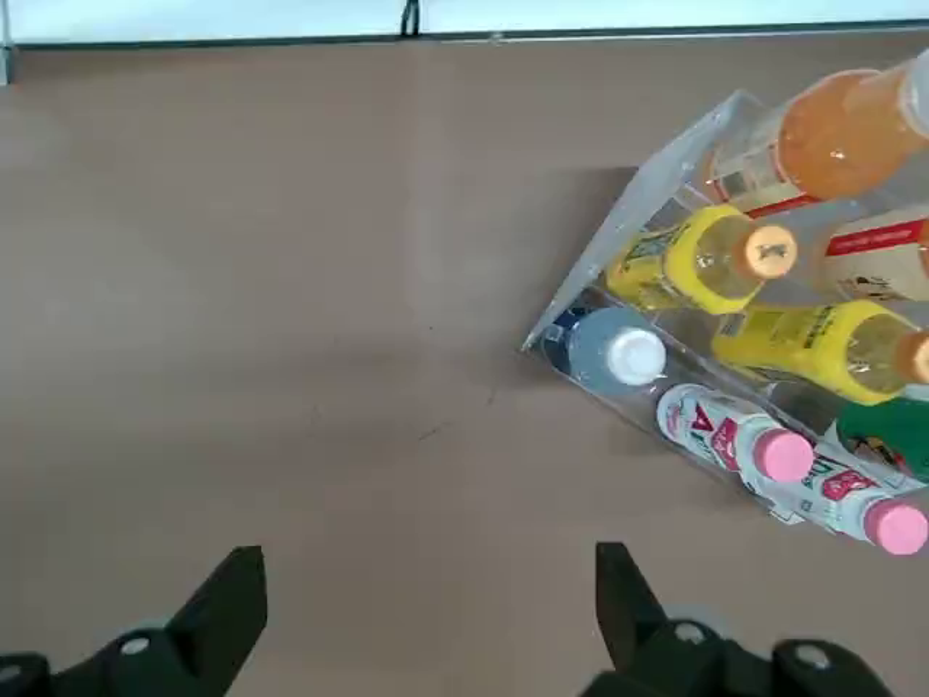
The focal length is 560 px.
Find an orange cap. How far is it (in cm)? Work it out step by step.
Location: (770, 247)
Endpoints: (741, 252), (797, 252)
Size in the image = 797 − 741 = 56 px
True size ≈ 3.1 cm
Distance from the camera = focal length × true size / size in the image = 560 × 3.1 / 56 = 31.0 cm
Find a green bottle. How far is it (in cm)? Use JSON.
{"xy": [889, 431], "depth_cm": 46.5}
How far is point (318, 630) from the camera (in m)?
0.626
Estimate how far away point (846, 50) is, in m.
0.587
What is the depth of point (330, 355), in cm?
60.4
